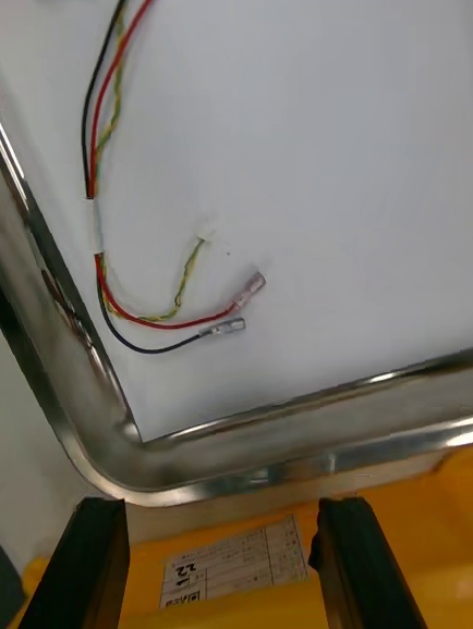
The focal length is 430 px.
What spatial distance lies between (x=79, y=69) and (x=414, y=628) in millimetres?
203

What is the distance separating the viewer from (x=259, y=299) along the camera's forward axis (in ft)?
0.638

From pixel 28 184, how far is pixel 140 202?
5.1 cm

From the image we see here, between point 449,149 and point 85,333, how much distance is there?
0.580 ft

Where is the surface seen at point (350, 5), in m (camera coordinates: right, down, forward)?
(0.042, -0.114, 0.155)

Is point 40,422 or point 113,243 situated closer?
point 113,243

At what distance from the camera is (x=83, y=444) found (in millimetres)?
195

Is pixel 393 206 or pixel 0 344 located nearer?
pixel 393 206

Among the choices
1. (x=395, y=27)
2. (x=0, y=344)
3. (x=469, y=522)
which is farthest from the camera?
(x=0, y=344)

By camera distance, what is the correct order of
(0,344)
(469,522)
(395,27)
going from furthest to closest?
(0,344) → (469,522) → (395,27)

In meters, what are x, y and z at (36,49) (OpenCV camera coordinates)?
(-0.081, -0.108, 0.168)

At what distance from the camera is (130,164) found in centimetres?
18.0

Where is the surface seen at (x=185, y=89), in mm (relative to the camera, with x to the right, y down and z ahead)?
(-20, -90, 169)

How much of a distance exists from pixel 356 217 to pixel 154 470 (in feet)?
0.487

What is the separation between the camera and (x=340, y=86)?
0.164m

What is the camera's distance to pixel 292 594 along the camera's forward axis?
0.558ft

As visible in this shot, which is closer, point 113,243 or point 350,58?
point 350,58

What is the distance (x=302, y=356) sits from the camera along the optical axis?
0.202 meters

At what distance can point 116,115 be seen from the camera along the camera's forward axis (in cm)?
17.4

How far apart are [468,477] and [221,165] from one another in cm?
18.2

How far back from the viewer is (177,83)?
0.168 meters

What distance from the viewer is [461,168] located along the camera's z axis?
171 millimetres

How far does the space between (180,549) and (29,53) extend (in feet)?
0.808
